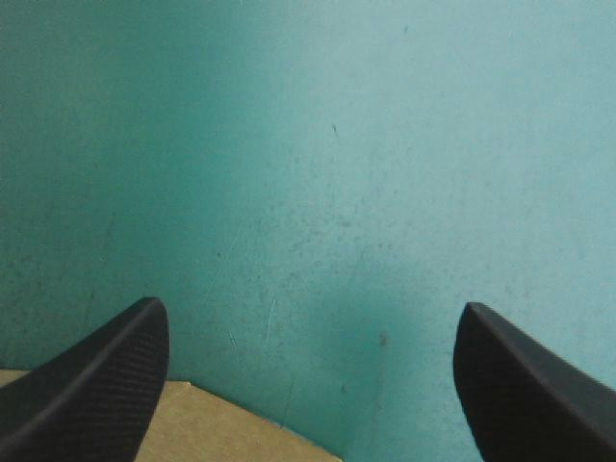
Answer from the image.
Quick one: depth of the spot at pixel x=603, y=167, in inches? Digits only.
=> 11.8
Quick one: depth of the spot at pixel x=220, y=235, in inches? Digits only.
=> 12.6
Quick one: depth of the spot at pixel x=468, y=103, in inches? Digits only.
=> 12.6
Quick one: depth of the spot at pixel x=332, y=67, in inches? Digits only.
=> 13.2
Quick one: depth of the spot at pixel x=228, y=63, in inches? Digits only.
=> 13.6
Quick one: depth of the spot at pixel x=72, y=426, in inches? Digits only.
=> 3.0
